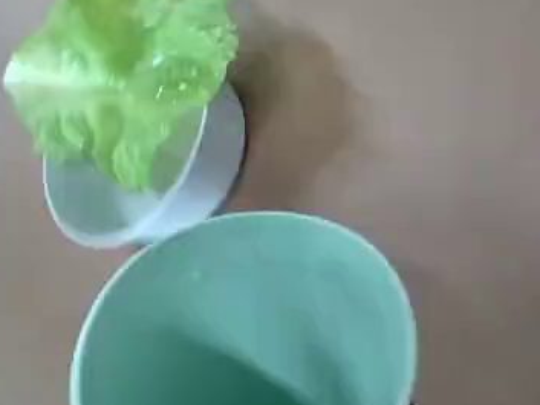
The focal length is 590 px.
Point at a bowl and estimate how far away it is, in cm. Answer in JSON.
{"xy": [101, 214], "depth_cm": 31.3}
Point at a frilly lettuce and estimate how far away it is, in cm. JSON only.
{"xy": [132, 51], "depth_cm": 29.7}
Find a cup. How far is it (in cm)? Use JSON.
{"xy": [243, 364], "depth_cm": 15.9}
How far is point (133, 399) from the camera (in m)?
0.14
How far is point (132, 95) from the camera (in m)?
0.29
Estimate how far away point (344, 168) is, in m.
0.28
